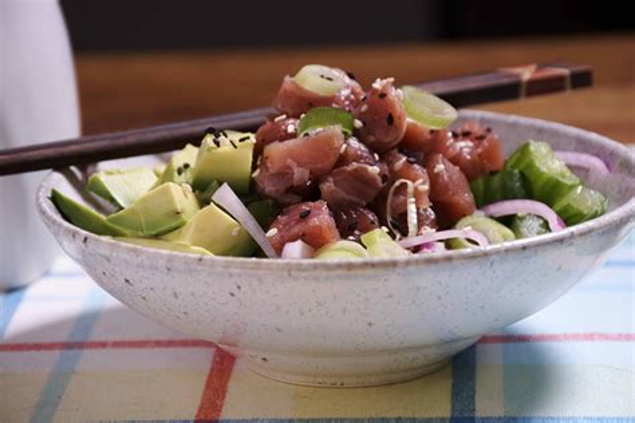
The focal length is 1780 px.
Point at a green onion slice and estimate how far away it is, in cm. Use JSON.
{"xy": [326, 119], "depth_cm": 55.8}
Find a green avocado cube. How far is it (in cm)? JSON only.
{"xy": [215, 233], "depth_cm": 54.2}
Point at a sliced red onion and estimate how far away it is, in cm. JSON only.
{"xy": [445, 236], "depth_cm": 54.6}
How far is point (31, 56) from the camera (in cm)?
65.7
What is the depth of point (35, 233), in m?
0.66
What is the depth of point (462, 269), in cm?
49.4
